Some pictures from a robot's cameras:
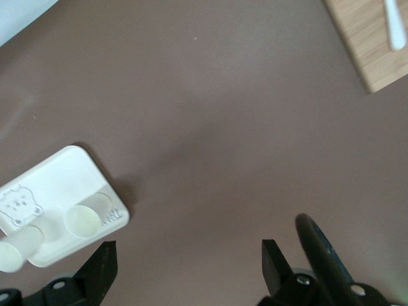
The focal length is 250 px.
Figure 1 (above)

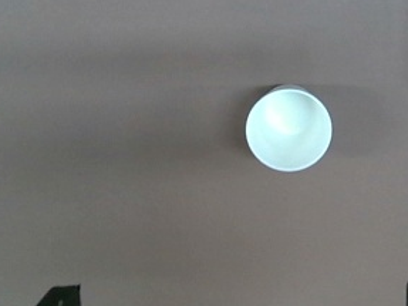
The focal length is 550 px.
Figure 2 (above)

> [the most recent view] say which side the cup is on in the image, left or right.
right
